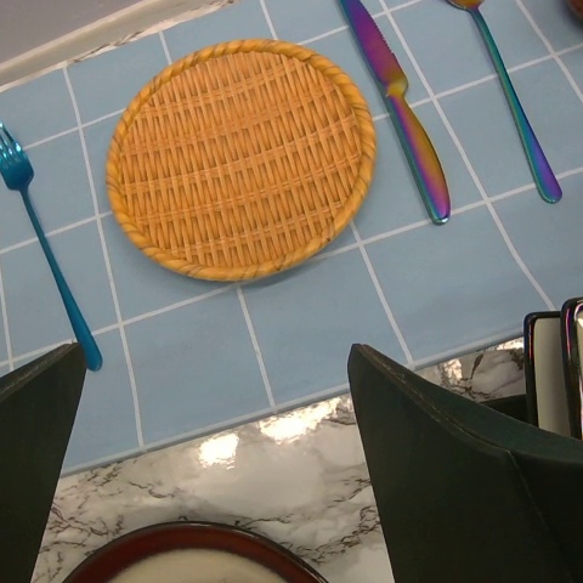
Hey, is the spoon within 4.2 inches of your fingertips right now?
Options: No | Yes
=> No
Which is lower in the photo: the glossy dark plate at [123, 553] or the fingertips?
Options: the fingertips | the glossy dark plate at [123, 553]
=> the glossy dark plate at [123, 553]
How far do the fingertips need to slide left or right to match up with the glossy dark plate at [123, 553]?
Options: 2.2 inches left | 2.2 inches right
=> 2.2 inches left
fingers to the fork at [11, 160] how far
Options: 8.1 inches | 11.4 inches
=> 11.4 inches
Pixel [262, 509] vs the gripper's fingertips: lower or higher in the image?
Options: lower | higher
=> lower
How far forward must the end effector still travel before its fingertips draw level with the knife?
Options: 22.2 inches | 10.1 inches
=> 10.1 inches
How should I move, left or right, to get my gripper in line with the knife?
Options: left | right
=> right
